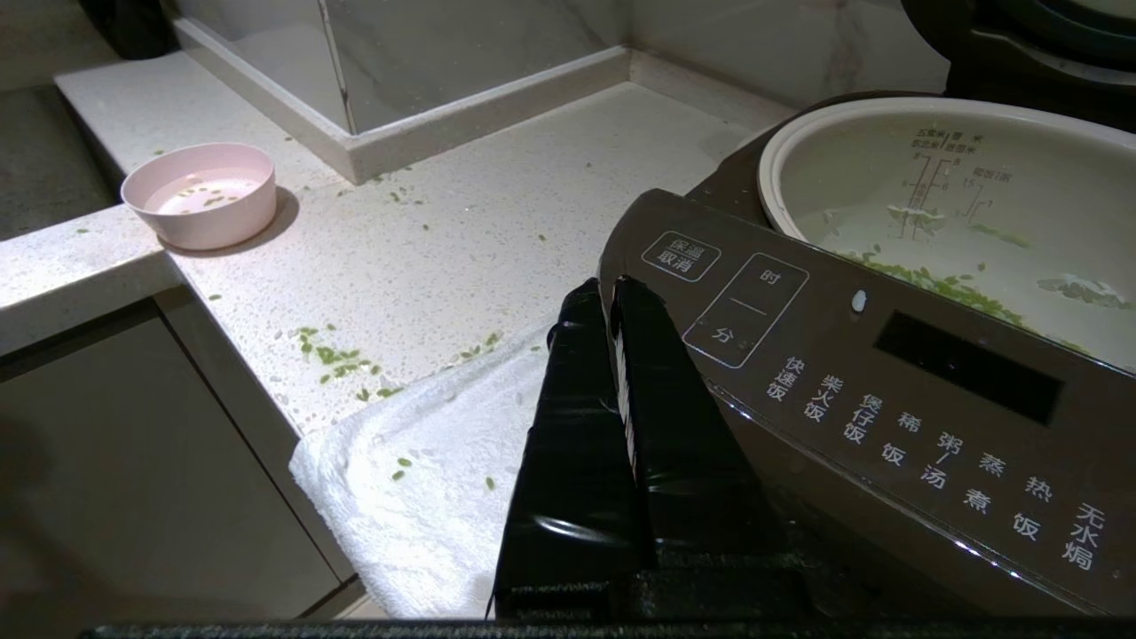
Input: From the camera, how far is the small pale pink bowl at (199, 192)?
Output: About 20.9 in.
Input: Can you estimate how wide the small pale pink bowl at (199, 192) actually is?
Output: About 4.8 in.
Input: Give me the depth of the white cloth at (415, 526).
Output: About 12.5 in.
